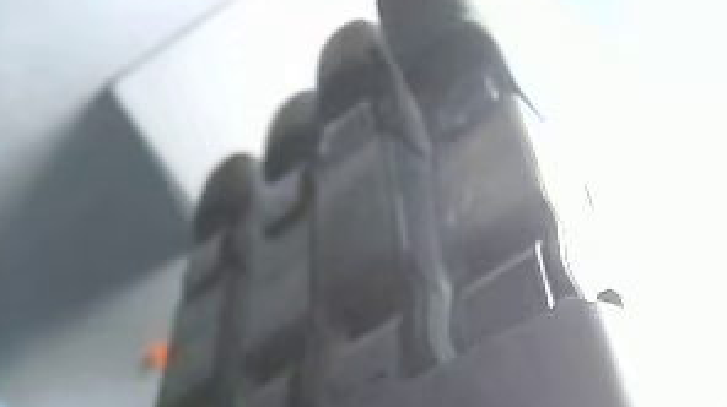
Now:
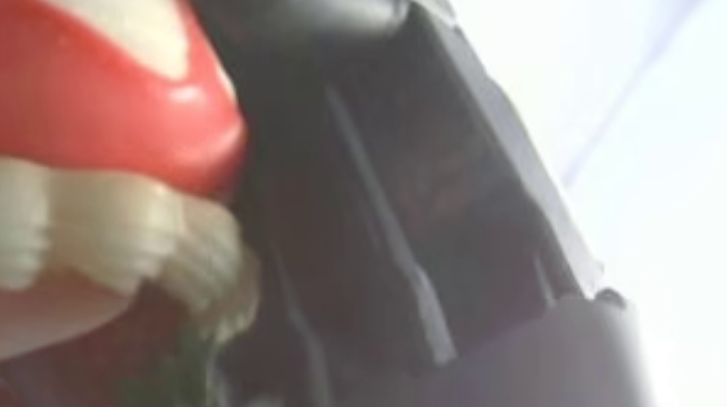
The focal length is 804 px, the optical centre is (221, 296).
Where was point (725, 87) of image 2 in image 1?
out of view
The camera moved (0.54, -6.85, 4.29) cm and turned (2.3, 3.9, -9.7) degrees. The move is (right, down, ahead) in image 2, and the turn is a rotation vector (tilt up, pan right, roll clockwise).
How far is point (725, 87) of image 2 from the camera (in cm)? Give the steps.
Same point in image 1: out of view, so can't triangulate
Depth ≈ 28.8 cm
